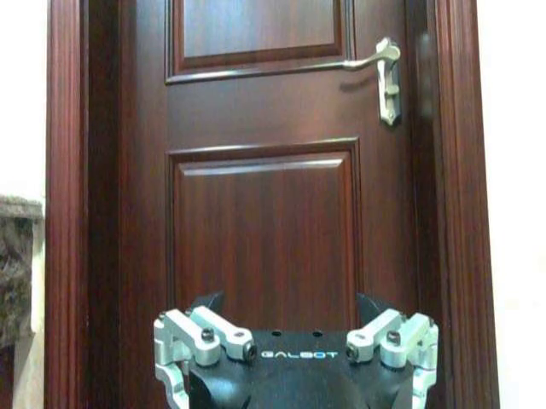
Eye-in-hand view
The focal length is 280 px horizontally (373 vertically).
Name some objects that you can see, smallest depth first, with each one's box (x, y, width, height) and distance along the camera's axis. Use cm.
1. silver door handle: [342, 37, 59, 89]; 59.5 cm
2. dark red wooden door: [119, 0, 298, 408]; 63.8 cm

